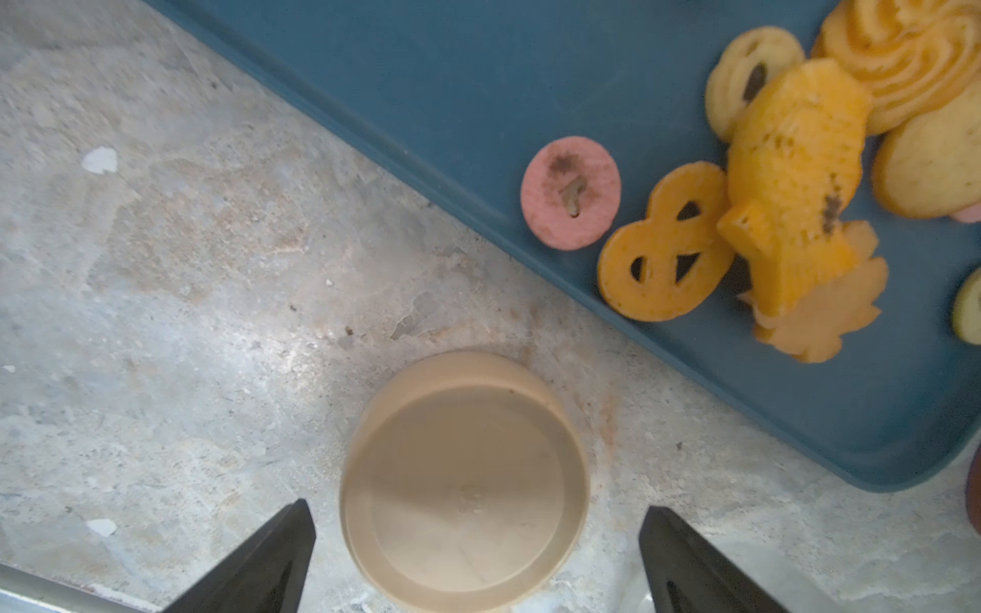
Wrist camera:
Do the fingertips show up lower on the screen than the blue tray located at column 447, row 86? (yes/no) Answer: yes
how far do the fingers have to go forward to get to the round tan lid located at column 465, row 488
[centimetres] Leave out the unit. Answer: 1.0
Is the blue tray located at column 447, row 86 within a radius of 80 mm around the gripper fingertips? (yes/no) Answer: no
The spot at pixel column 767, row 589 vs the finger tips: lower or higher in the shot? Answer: lower
